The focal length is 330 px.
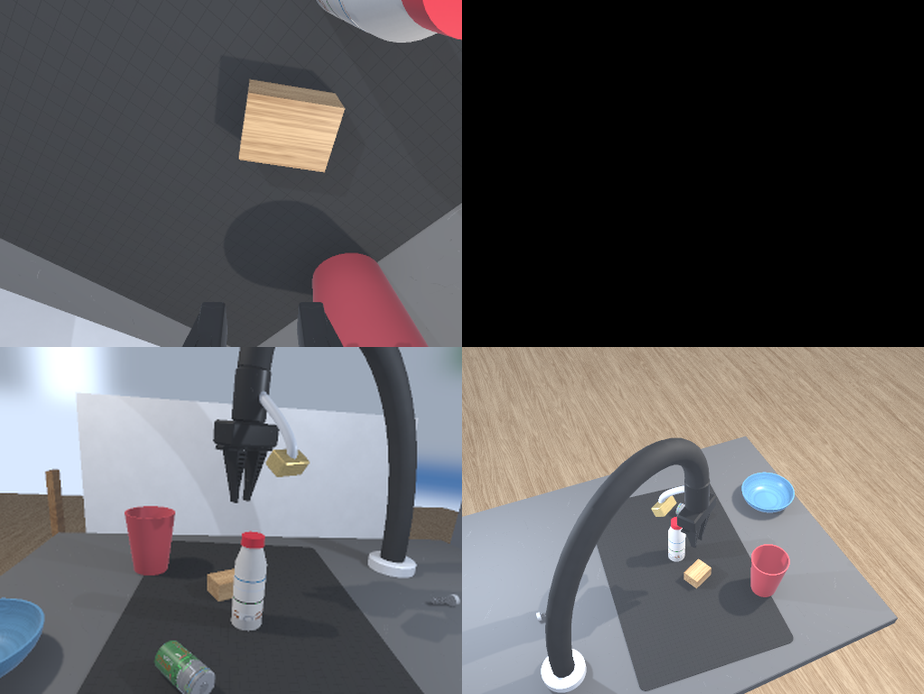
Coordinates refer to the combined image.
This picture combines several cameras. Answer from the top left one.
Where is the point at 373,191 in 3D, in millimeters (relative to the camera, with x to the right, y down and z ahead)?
(107, 14, 240)

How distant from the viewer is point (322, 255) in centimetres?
27.4

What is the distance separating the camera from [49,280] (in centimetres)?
31.6

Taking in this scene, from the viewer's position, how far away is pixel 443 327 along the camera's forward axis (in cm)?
31.3

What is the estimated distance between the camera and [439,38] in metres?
0.188

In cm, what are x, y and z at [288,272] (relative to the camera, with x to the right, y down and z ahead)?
(5.2, 9.0, 28.7)

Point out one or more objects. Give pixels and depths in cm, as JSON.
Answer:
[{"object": "block", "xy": [289, 126], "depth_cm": 19.0}, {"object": "cup", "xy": [384, 345], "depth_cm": 18.5}]

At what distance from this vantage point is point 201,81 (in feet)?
0.694

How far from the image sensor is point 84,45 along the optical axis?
20.7 cm

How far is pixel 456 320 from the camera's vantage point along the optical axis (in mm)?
307

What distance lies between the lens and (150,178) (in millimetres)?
249
